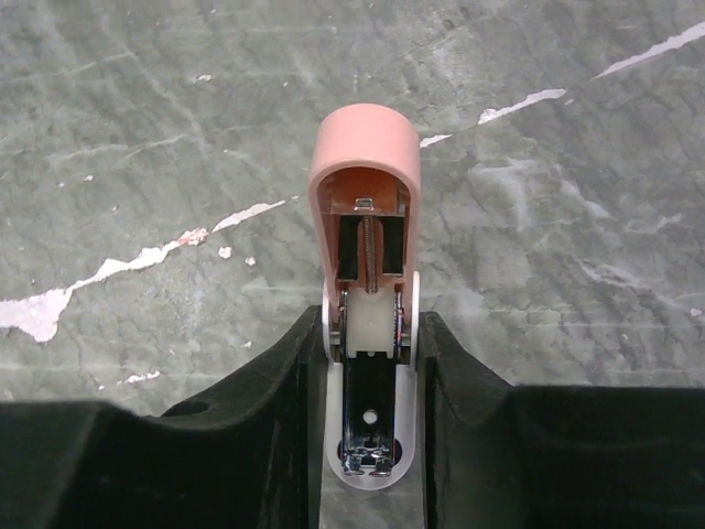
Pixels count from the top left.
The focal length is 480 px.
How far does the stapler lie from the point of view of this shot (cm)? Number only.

9.6

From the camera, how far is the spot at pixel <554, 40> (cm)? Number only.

15.2

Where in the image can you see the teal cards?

No teal cards in this image.

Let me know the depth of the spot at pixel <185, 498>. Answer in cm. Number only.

4.9

